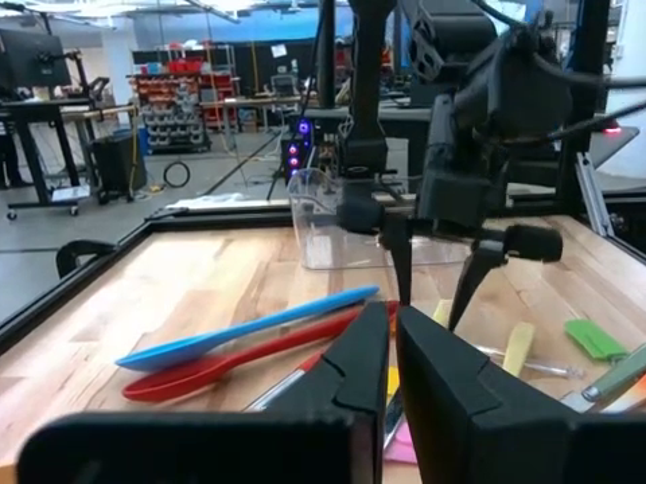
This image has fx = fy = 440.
How far away does the point at (385, 248) sit from the point where this was shot, in millimeters?
=> That's 382 mm.
Tell me if the point at (31, 465) is beyond 50 mm from the camera.
=> no
Looking at this photo, what's the depth of the point at (120, 409), in millimeters?
=> The depth is 356 mm.
The point at (415, 28) or the point at (630, 284): which one is nearer the camera?
=> The point at (415, 28) sits closer.
